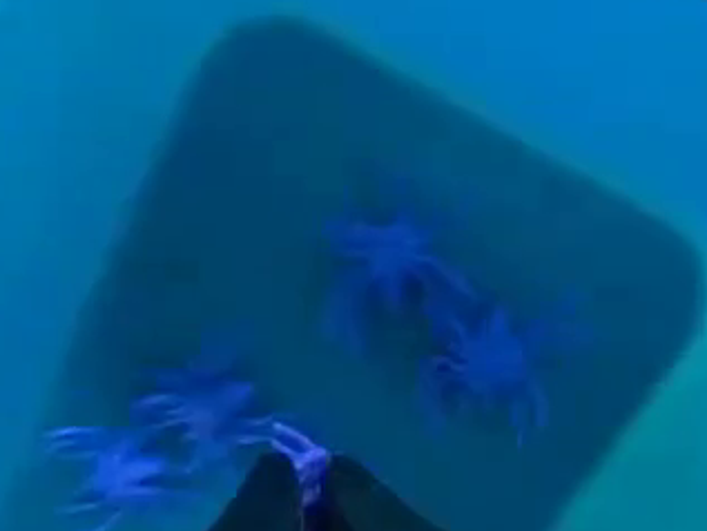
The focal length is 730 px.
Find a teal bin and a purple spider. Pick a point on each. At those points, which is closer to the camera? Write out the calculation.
Teal bin: at (645, 170), depth ≈ 12.6 cm
Purple spider: at (126, 487), depth ≈ 15.2 cm
Depths: 12.6 < 15.2
Answer: teal bin
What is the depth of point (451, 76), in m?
0.124
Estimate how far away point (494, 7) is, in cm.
12.1
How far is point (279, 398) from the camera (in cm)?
14.5
